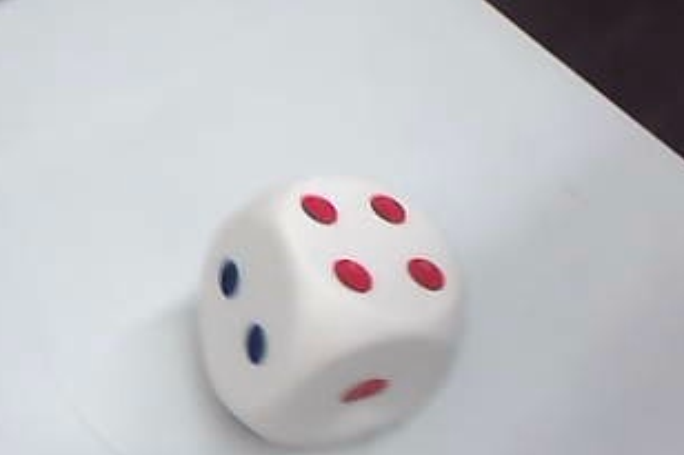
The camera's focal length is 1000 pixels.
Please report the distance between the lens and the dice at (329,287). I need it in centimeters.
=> Around 35.0 centimeters
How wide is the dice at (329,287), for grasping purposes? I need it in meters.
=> Around 0.097 meters
